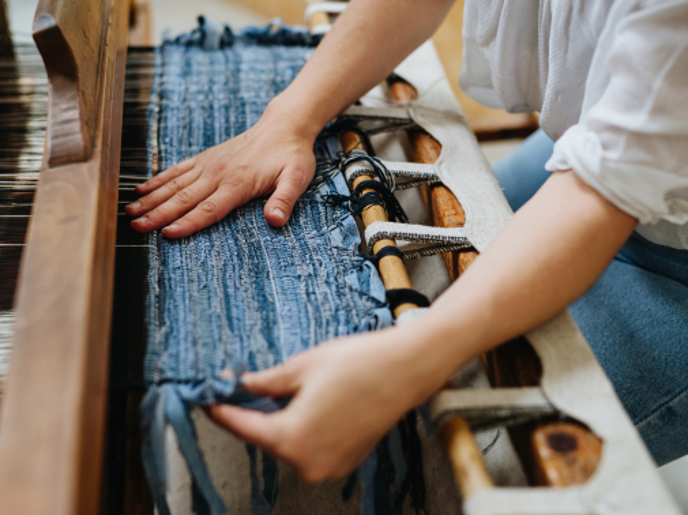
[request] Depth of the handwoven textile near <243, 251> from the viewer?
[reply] approximately 71.6 cm
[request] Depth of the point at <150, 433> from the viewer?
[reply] approximately 57.2 cm
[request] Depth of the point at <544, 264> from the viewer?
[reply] approximately 58.8 cm
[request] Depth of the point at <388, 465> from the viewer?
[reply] approximately 60.4 cm
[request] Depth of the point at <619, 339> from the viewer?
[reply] approximately 78.5 cm
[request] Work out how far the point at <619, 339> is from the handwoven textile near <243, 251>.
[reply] approximately 43.7 cm
